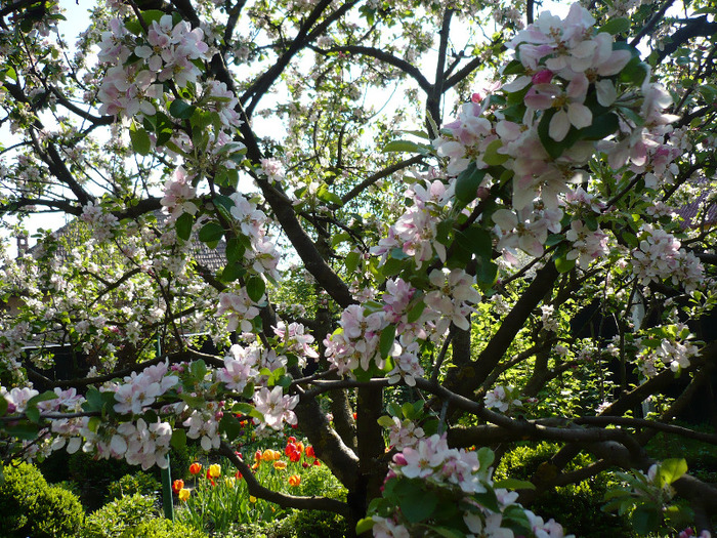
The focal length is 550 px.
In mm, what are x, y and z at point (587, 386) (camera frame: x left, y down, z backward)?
(-2675, 1376, -6371)

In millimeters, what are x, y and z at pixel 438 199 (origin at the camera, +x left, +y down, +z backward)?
(-161, -139, -1091)

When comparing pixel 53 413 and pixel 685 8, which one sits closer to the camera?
pixel 53 413

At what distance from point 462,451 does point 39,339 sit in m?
4.34

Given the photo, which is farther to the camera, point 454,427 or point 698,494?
point 454,427

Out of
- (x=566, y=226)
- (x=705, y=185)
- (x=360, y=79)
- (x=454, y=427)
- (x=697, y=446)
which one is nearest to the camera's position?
(x=566, y=226)

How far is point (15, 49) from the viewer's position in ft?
10.1

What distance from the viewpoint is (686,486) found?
146 cm

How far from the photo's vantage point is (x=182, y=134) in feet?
5.22

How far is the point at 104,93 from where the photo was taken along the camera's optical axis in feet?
4.34

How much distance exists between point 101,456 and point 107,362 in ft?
11.8

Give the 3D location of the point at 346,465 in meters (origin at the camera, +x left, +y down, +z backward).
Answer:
(0.06, 1.03, -2.86)

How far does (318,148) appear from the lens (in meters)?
6.41

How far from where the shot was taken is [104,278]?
17.4ft

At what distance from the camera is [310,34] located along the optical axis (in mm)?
3574

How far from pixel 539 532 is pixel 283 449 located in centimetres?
681

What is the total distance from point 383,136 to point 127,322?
142 inches

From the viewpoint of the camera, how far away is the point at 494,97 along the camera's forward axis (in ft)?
3.14

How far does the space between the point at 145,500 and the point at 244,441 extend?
9.82 ft

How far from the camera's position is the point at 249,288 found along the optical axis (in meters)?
1.52

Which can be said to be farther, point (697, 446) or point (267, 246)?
point (697, 446)

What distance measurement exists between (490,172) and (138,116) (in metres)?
0.94

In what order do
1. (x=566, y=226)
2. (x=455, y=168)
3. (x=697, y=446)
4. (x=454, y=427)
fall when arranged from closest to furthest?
(x=455, y=168)
(x=566, y=226)
(x=454, y=427)
(x=697, y=446)
